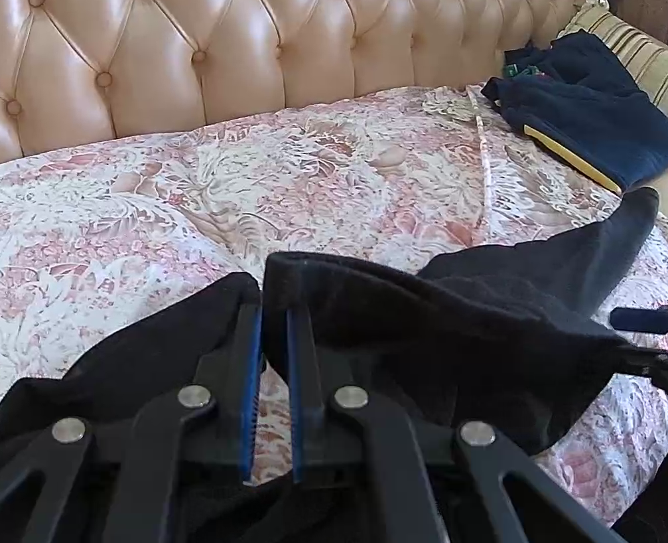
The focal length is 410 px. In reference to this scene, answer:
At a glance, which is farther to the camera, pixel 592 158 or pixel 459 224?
pixel 592 158

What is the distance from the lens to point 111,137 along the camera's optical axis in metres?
0.453

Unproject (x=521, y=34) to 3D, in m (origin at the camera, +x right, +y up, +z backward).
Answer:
(0.456, 0.523, -0.757)

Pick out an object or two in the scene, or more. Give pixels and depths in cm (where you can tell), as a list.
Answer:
- black garment [436,333]
- pink floral bedspread [137,212]: 30.3 cm

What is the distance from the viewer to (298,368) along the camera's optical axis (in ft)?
0.304

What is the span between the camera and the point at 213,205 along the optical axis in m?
0.337

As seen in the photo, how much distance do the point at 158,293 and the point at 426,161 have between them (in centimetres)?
31.0

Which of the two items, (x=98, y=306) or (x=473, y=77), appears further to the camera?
(x=473, y=77)

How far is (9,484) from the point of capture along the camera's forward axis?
4.7cm

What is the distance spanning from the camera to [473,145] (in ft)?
1.570

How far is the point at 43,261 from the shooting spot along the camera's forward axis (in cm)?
23.9

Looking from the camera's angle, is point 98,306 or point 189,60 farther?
point 189,60

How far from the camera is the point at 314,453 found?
0.232ft

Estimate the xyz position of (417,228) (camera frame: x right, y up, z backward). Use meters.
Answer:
(0.071, 0.036, -0.341)

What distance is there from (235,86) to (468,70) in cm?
50.9

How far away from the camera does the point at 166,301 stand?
0.244 m

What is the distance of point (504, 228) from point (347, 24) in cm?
40.2

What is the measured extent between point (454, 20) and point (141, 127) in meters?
0.594
